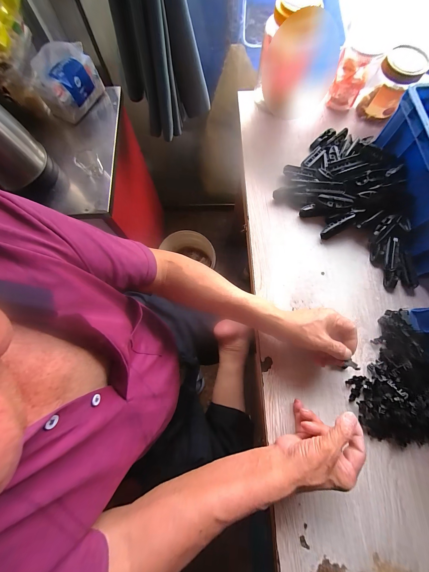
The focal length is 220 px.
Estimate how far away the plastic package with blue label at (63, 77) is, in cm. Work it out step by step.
Edge pixels: (44, 45), (86, 113)
Physical size ≈ 21.1 cm
Size in the image = √((86 - 44)² + (113 - 45)²) = 80 px
Distance from the camera = focal length · physical size / size in the image = 220 · 21.1 / 80 = 58.0 cm
